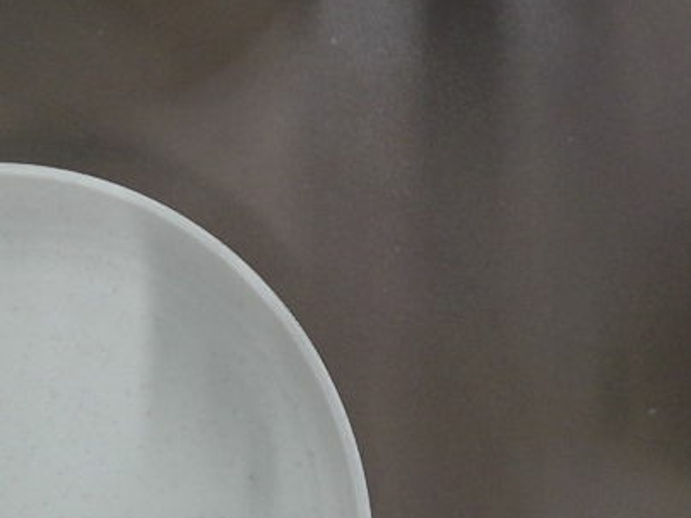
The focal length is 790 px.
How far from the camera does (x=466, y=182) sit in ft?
0.73

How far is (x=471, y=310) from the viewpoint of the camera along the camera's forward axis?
0.718 feet

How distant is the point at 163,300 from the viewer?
223 millimetres

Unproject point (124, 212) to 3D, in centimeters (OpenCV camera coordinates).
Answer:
(-5.8, -1.2, 21.3)

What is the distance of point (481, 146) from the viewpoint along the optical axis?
0.22 meters

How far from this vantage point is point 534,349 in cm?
21.6

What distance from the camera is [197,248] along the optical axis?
0.21 metres

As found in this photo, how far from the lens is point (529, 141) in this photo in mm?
222

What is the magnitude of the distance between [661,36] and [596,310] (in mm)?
80

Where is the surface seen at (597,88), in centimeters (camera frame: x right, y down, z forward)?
(7.2, -4.9, 22.2)

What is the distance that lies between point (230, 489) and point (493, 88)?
0.14m

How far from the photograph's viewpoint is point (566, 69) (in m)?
0.22

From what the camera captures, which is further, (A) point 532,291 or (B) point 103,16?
(B) point 103,16

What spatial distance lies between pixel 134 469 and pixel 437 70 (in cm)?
14.1

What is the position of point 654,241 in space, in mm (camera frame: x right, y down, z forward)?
(86, -5, 215)

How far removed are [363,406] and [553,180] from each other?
0.08 meters

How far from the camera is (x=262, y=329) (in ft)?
0.68

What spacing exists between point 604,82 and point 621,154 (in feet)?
0.07

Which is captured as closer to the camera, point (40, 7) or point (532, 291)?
point (532, 291)

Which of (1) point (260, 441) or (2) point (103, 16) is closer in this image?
(1) point (260, 441)

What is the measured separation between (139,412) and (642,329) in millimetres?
141
